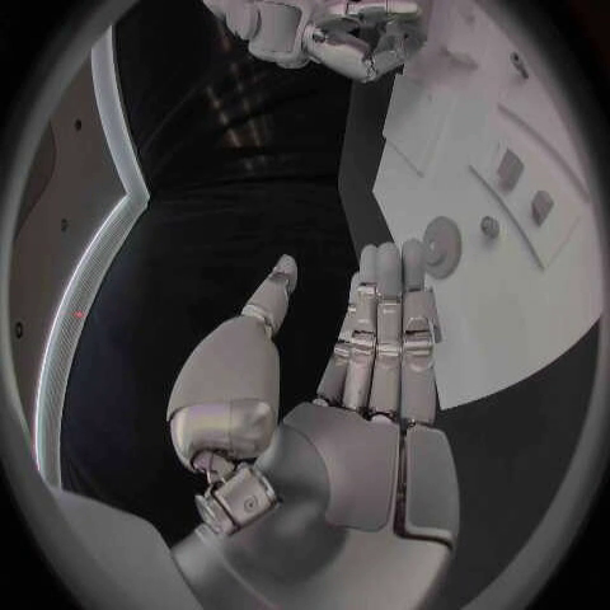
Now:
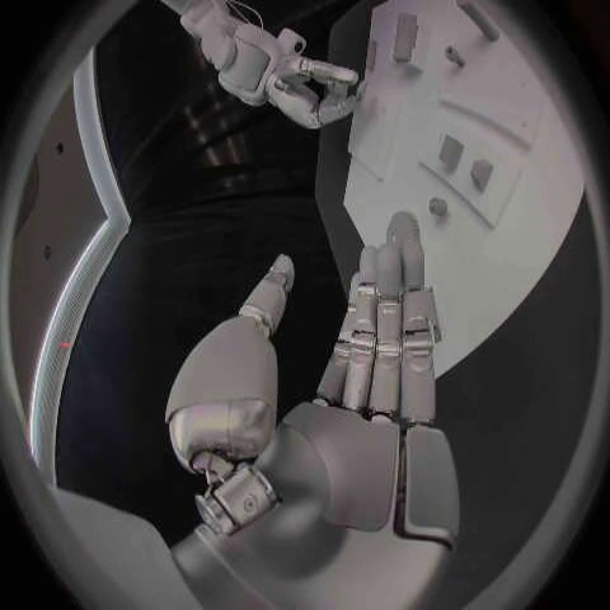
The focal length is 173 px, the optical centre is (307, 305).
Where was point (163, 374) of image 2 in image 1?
[174, 354]
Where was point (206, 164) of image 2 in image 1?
[227, 145]
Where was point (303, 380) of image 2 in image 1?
[315, 374]
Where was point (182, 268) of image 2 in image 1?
[198, 249]
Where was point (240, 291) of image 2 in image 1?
[257, 277]
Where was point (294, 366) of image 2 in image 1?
[307, 359]
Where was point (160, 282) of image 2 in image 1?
[176, 262]
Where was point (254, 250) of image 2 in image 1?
[273, 236]
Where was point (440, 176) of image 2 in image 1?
[494, 191]
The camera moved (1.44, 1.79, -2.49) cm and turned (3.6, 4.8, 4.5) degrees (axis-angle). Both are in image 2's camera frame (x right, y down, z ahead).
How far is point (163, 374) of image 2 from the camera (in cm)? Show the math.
Same point in image 1: (174, 354)
Lens distortion: too large to triangulate
Depth by eye ≈ 64.6 cm
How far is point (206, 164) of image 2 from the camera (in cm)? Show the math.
Same point in image 1: (227, 145)
Lens distortion: too large to triangulate
Depth by eye ≈ 106.1 cm
